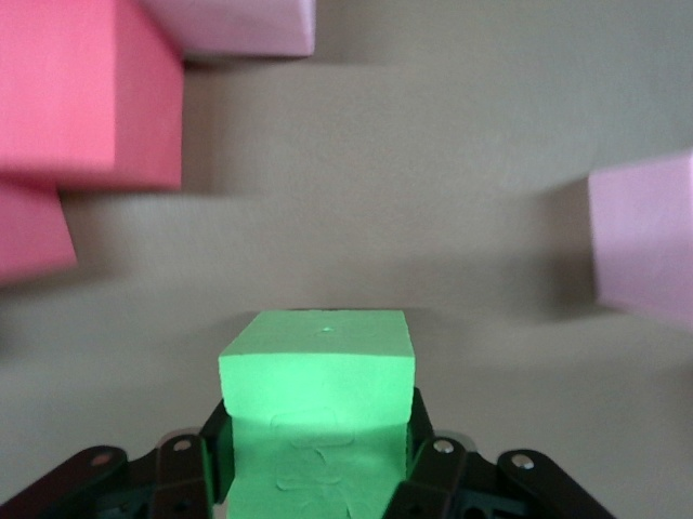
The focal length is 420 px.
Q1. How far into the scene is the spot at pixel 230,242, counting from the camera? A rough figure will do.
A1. 200 millimeters.

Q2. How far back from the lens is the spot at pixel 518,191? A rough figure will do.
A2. I'd estimate 201 millimeters.

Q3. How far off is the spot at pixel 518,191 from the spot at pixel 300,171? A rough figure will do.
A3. Somewhere around 105 millimeters.

